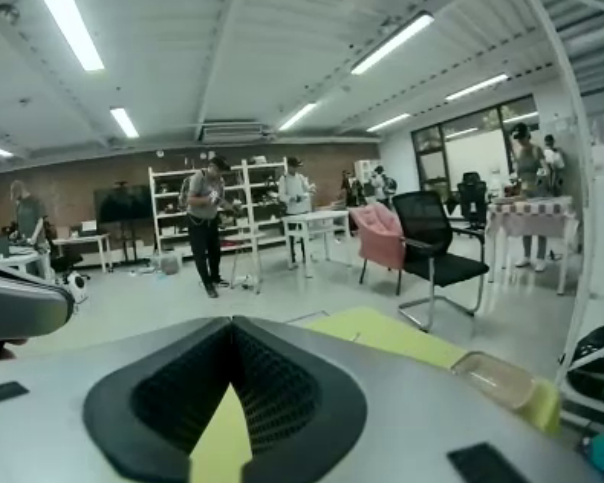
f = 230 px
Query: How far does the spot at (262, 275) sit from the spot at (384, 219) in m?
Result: 1.80 m.
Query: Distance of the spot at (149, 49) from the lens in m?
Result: 1.60 m.
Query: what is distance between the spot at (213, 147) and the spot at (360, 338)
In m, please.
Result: 5.11 m.
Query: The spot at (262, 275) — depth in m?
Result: 3.35 m.
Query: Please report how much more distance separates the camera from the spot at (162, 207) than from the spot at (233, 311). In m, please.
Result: 1.80 m.
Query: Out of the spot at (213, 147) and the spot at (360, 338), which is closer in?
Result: The spot at (360, 338).
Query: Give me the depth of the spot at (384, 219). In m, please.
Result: 2.89 m.
